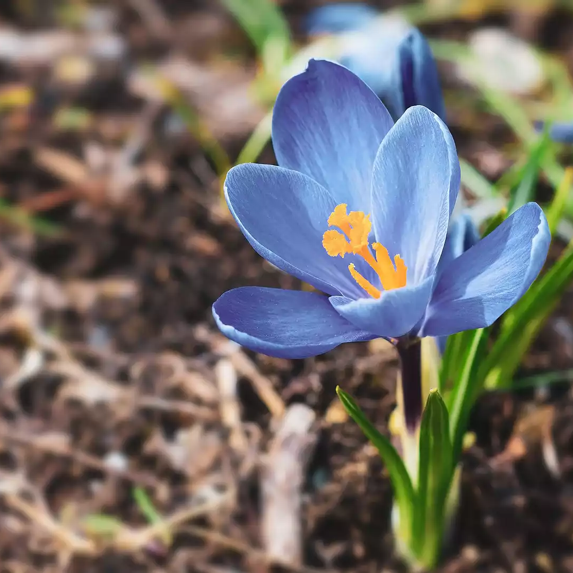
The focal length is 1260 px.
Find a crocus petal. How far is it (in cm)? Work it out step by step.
Position in the image: (415, 190)
Edges: (411, 284), (419, 106)
Apparent span = √((419 − 411)² + (284 − 106)²) = 178 px
Actual span ≈ 3.0 cm
Distance = focal length × actual span ÷ apparent span = 1260 × 3.0 ÷ 178 = 21.2 cm
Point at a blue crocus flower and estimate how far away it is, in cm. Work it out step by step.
Position in the image: (365, 228)
Edges: (234, 167), (512, 302)
Apparent span = √((512 − 234)² + (302 − 167)²) = 309 px
Actual span ≈ 5.2 cm
Distance = focal length × actual span ÷ apparent span = 1260 × 5.2 ÷ 309 = 21.2 cm
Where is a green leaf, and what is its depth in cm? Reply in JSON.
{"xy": [552, 289], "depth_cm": 23.6}
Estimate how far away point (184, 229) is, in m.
0.340
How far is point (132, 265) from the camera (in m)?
0.342
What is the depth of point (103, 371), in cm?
31.3
